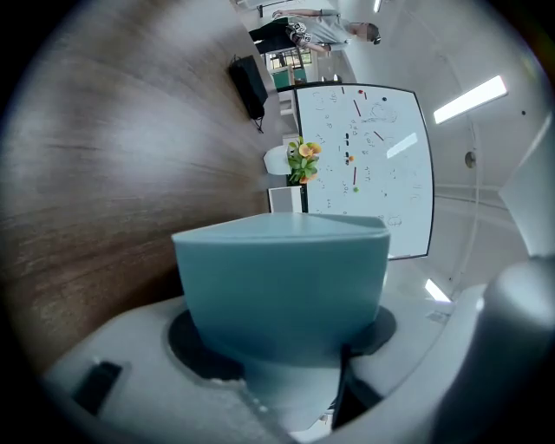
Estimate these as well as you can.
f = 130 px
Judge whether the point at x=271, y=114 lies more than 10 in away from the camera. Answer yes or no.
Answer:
yes
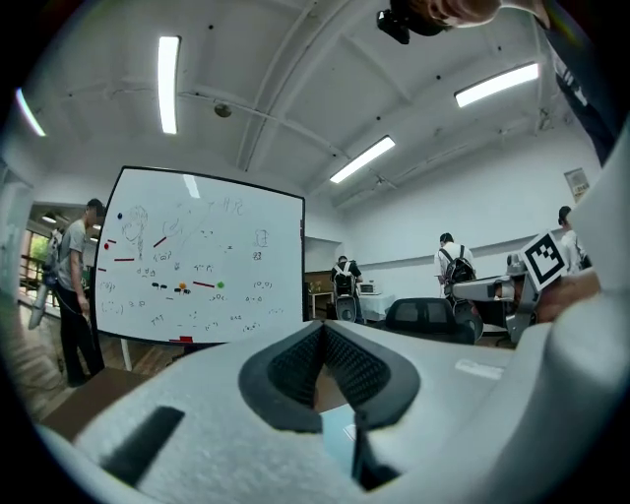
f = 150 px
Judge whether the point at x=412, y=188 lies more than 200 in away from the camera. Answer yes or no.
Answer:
no
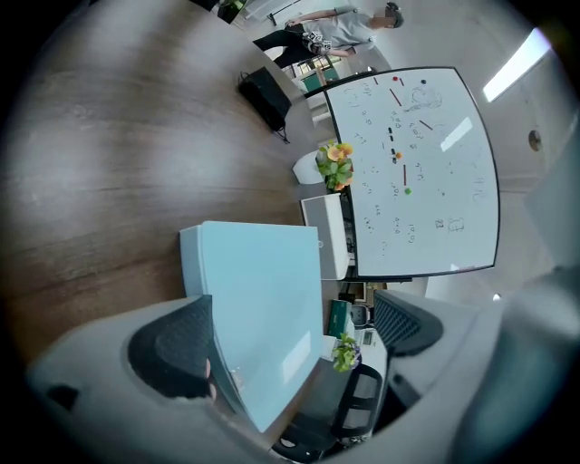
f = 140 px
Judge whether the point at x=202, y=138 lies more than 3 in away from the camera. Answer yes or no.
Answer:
yes
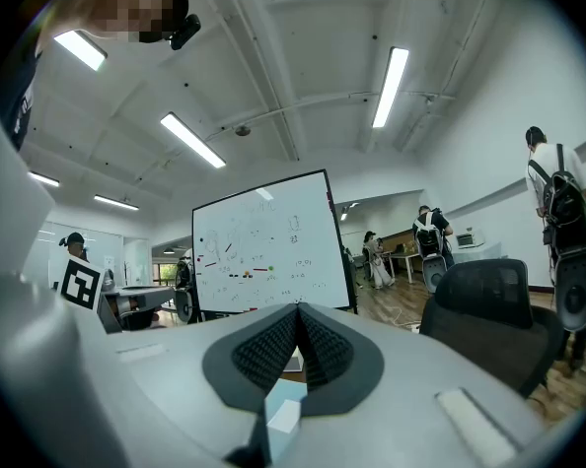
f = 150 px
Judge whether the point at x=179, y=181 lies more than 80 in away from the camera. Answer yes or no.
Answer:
yes
